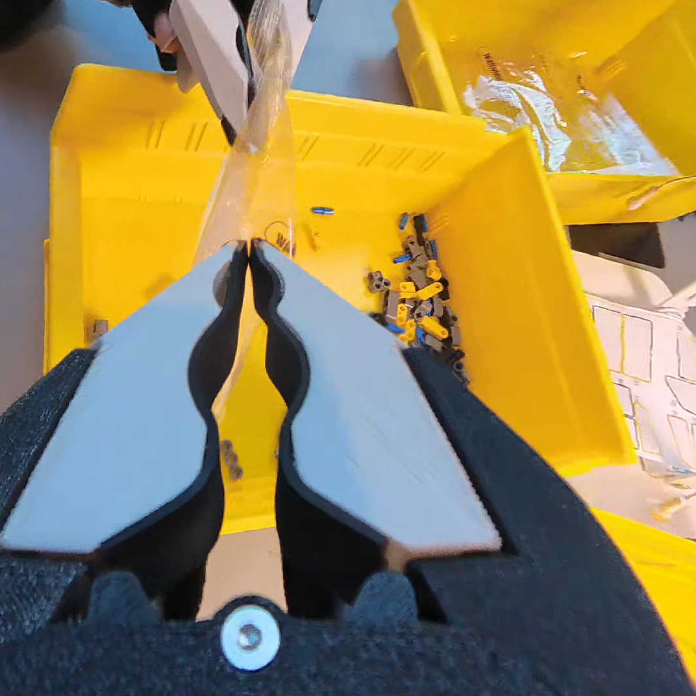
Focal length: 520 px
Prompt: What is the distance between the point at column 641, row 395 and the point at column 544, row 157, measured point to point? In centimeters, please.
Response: ~21.0 cm

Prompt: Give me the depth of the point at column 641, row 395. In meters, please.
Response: ~0.464 m

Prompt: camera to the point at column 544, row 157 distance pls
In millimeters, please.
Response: ~476 mm

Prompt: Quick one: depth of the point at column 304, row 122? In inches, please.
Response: ~11.5 in

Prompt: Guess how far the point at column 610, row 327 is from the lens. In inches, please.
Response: ~18.7 in

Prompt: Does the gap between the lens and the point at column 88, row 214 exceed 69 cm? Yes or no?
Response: no

